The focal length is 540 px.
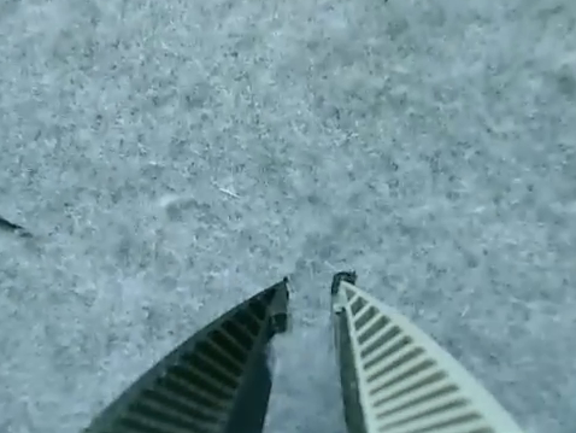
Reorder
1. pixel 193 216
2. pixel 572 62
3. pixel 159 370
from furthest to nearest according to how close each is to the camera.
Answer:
pixel 193 216
pixel 572 62
pixel 159 370

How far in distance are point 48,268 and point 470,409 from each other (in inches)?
4.97

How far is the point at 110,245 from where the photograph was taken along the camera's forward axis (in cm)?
15.6

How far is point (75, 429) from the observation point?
155mm

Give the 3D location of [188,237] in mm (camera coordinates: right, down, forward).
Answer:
(-27, 6, 149)

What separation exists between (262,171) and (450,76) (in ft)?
0.17

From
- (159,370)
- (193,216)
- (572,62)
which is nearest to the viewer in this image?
(159,370)

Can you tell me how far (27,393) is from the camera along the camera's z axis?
0.16 meters

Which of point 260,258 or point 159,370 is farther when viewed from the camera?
point 260,258

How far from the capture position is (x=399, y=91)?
0.14 meters

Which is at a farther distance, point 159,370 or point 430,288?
point 430,288

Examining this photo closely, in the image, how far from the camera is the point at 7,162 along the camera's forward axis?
0.17m

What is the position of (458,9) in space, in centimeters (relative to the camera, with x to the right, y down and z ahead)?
(4.2, -5.1, 13.2)

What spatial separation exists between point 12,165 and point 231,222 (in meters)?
0.07

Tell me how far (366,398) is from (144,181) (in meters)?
0.09

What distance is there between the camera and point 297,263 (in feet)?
0.46

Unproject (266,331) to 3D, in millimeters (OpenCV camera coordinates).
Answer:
(-4, 24, 116)

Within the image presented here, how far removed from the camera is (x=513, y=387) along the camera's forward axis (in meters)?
0.12

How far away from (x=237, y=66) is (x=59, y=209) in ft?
0.22

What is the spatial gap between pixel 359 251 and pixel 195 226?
1.79 inches

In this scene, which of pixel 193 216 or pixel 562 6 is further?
pixel 193 216

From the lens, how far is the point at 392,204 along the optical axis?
13.3 centimetres

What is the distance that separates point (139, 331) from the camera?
151 mm
